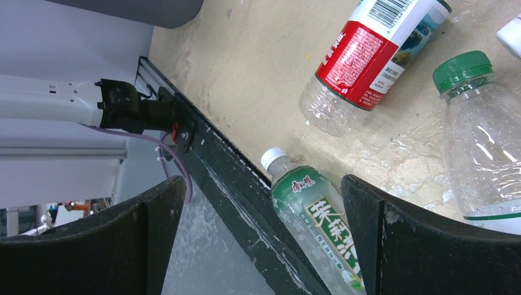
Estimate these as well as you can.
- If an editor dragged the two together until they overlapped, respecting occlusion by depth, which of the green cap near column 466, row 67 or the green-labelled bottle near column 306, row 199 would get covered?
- the green-labelled bottle
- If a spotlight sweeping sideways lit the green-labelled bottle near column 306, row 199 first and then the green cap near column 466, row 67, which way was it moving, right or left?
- right
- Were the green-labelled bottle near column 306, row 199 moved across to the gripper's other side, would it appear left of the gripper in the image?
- yes
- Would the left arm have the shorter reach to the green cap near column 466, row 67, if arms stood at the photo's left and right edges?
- no
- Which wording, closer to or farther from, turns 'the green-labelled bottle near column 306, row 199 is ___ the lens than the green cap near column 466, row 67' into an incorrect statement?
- closer to
